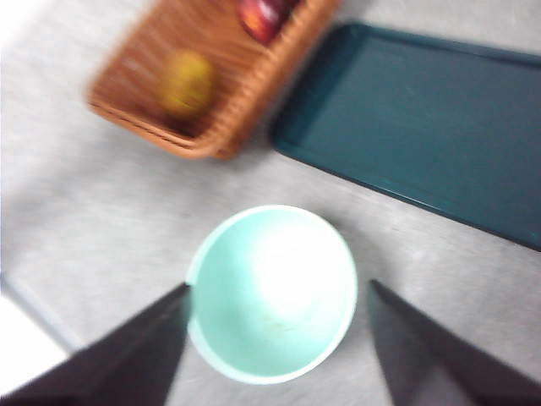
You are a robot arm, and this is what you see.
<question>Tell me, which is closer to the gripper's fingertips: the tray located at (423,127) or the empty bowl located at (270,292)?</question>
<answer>The empty bowl.</answer>
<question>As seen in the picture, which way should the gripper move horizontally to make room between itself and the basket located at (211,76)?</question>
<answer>Right.</answer>
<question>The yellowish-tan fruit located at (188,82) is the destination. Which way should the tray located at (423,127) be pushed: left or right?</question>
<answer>Left.</answer>
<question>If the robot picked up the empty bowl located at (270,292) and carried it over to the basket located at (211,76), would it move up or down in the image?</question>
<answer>Up.</answer>
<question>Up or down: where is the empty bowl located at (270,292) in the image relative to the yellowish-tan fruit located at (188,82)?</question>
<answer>Down.</answer>
